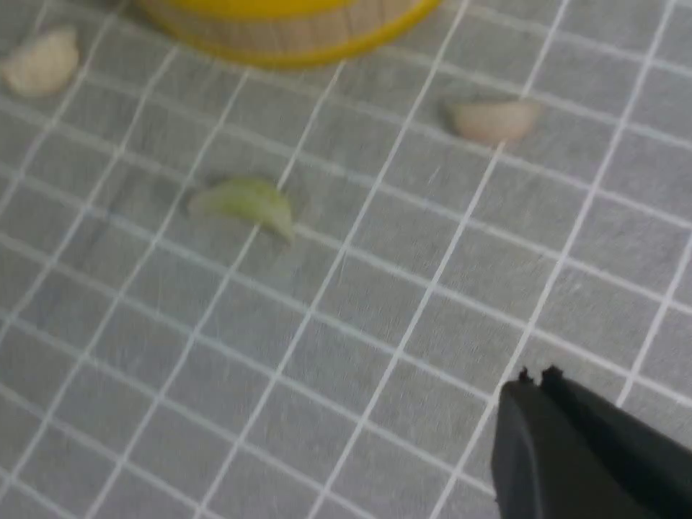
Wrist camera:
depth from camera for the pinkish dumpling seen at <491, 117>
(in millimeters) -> 333 millimeters
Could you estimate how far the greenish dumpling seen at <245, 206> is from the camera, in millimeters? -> 338 millimeters
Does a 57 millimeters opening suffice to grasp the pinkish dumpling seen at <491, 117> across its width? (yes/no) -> yes
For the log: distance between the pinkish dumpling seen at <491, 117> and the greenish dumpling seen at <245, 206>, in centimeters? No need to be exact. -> 13 centimeters
